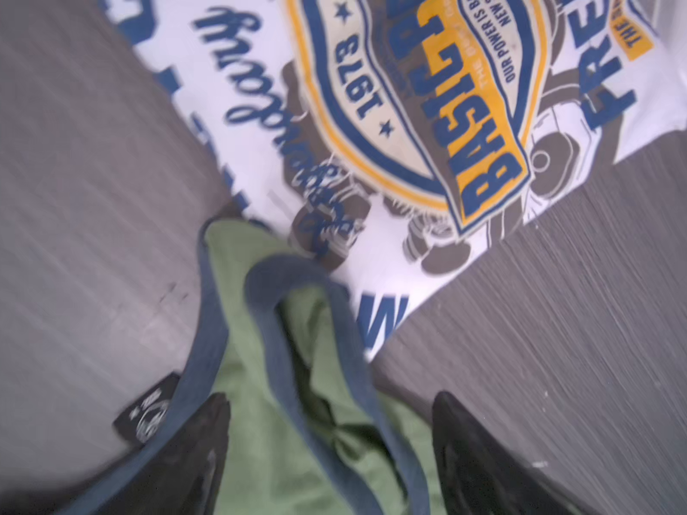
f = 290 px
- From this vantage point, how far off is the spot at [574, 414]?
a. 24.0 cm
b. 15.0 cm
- a
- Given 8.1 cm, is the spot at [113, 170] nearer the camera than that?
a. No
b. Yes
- a
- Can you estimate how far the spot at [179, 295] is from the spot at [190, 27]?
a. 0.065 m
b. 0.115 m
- b
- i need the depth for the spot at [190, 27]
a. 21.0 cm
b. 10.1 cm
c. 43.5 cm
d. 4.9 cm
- b
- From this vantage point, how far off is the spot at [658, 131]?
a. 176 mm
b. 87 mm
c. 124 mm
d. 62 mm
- a
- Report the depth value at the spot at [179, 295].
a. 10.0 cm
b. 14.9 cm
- b
